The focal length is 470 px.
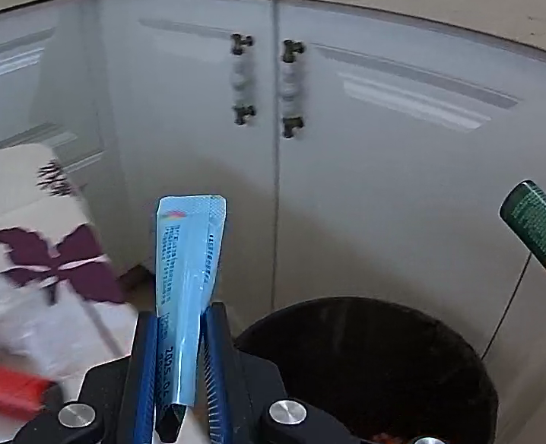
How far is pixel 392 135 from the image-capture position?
489 millimetres

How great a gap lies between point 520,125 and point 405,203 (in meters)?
0.166

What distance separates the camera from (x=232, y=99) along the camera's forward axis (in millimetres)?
622

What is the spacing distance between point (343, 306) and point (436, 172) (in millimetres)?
177

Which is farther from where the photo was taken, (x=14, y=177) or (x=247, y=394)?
(x=14, y=177)

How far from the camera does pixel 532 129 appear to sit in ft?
1.243

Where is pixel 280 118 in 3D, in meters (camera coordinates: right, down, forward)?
(0.012, -0.130, 0.582)

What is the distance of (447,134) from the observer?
1.459 feet

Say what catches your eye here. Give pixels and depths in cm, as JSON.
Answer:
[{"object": "black trash bin", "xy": [471, 383], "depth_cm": 42.9}, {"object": "light blue tube", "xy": [187, 261], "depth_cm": 13.6}, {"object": "bottle", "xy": [543, 227], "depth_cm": 18.1}]

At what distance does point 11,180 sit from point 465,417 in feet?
1.639

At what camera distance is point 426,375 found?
1.598 feet

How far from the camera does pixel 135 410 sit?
8.0 cm

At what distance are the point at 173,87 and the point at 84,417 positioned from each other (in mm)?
676

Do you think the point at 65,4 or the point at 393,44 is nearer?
the point at 393,44

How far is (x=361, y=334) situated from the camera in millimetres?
515

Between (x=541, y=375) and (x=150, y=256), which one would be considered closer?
(x=541, y=375)

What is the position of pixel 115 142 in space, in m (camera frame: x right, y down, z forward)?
(-0.311, -0.159, 0.880)

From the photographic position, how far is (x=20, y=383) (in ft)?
0.579
